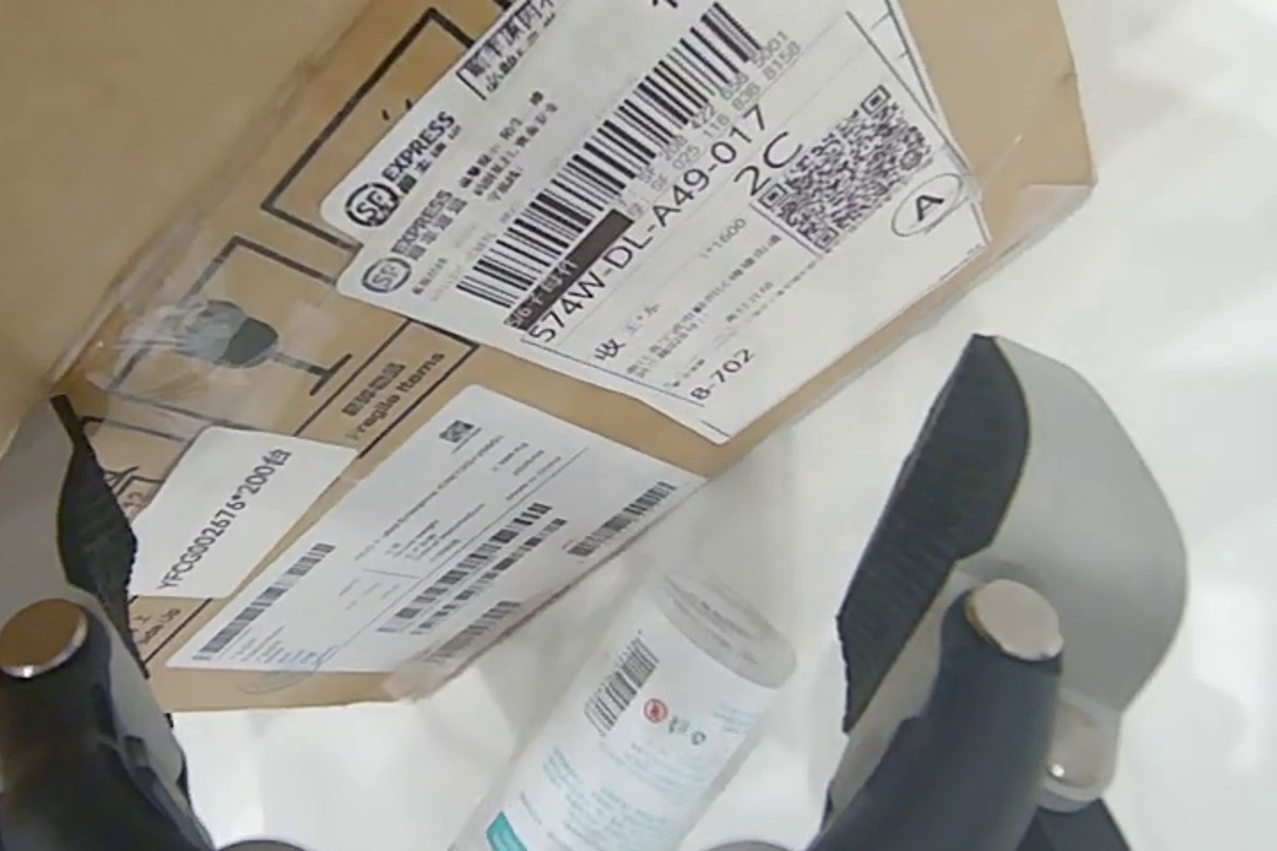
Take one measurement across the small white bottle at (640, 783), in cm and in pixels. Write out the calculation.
Actual size: about 4.1 cm
Opposite edges: (547, 718), (697, 822)
Size in the image = sqrt((697 - 547)^2 + (822 - 718)^2) = 183 px
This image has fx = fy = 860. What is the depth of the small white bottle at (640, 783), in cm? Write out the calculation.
Depth = focal length * actual size / size in the image = 860 * 4.1 / 183 = 19.3 cm
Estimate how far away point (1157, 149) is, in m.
0.177
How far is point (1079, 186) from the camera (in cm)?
17.7
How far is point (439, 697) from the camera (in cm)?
25.9
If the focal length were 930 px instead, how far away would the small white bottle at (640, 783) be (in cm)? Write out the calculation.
Depth = focal length * actual size / size in the image = 930 * 4.1 / 183 = 20.8 cm
